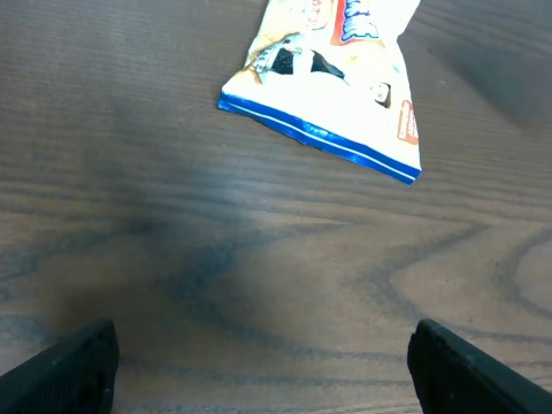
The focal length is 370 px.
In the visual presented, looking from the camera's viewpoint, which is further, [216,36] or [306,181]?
[216,36]

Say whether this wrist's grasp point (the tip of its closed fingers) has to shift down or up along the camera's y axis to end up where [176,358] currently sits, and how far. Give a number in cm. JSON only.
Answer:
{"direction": "down", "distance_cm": 3.6}

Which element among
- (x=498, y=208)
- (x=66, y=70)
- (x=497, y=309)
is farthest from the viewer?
(x=498, y=208)

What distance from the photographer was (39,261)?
16.7cm

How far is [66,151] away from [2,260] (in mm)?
62

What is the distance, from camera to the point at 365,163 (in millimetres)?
248

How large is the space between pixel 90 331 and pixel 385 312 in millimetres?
171

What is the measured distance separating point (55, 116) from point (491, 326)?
0.932 ft

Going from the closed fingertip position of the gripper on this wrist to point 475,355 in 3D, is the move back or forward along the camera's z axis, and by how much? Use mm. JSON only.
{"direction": "back", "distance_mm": 22}

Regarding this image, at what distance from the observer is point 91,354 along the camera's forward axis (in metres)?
0.084

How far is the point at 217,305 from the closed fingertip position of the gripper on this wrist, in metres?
0.096

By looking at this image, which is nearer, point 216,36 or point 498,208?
point 216,36

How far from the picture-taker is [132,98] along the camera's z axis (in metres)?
0.215

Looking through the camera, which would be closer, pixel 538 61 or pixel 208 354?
pixel 208 354

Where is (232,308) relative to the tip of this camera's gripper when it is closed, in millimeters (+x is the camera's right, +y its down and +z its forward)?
(-17, 18, 93)

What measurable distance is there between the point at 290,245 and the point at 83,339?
14.1 centimetres

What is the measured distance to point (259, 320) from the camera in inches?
7.49

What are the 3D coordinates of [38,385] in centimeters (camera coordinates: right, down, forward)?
(-4.3, 3.2, 6.5)

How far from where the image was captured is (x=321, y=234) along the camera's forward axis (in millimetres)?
222

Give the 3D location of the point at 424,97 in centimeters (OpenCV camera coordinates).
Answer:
(11.8, -8.7, 30.1)

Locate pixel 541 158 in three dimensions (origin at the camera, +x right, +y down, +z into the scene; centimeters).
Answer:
(22.1, -4.1, 31.7)

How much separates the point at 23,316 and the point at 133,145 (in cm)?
10.0

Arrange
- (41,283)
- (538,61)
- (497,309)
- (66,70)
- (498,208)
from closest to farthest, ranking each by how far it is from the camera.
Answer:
1. (41,283)
2. (66,70)
3. (497,309)
4. (498,208)
5. (538,61)

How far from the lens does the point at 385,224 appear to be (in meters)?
0.240

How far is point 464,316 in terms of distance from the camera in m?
0.231

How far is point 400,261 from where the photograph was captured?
0.232 meters

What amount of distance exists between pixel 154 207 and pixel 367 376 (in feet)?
0.469
